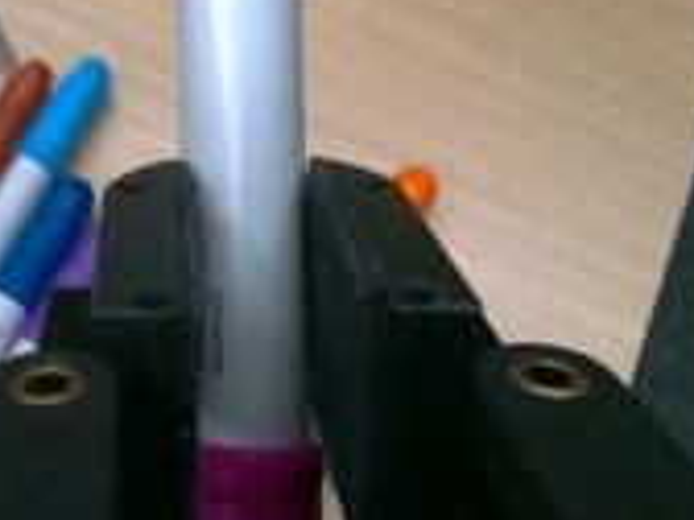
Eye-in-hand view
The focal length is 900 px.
Guess how far the point at column 332, row 183 is from the lens.
A) 34mm
B) 108mm
C) 194mm
D) 61mm

B) 108mm

Guess how far the point at column 460, row 253 is from the lens.
A) 186mm
B) 309mm

B) 309mm

Guess how far the point at column 59, row 381 is from the lens.
A) 312mm
B) 70mm
C) 147mm

B) 70mm

Guess how far the point at column 266, row 414 is from the lens.
A) 104mm
B) 177mm
C) 62mm

A) 104mm

